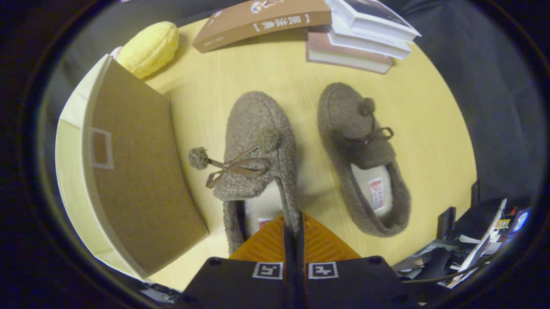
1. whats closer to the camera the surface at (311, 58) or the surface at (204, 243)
surface at (204, 243)
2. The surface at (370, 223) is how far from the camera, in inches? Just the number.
5.8
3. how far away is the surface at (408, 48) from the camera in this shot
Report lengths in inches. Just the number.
7.3
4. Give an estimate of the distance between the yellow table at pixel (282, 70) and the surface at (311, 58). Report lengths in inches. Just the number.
2.3
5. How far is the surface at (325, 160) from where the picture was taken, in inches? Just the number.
9.2
